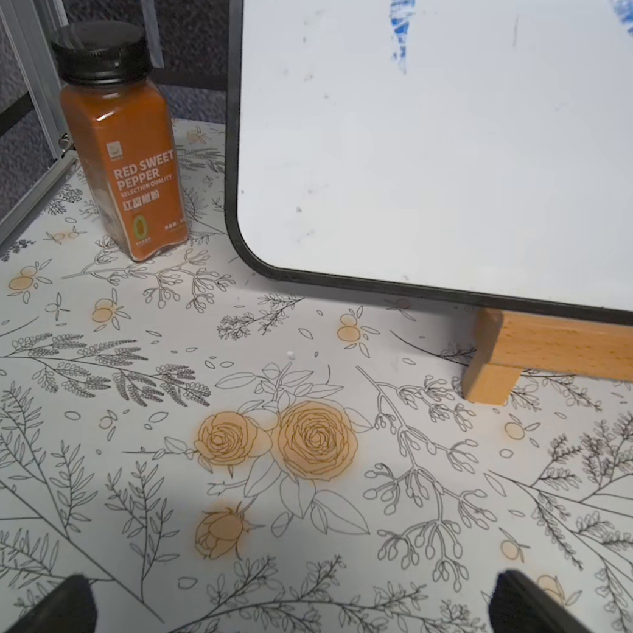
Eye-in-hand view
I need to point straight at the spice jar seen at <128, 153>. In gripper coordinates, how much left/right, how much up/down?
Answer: 8.2 centimeters to the left and 8.0 centimeters up.
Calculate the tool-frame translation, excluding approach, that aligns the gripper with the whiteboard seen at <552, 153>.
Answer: 9.9 centimeters to the right and 8.2 centimeters up.
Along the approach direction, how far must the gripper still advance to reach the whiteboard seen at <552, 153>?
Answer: Approx. 10.6 centimeters.
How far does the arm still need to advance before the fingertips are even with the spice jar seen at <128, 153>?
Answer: Approx. 17.0 centimeters.
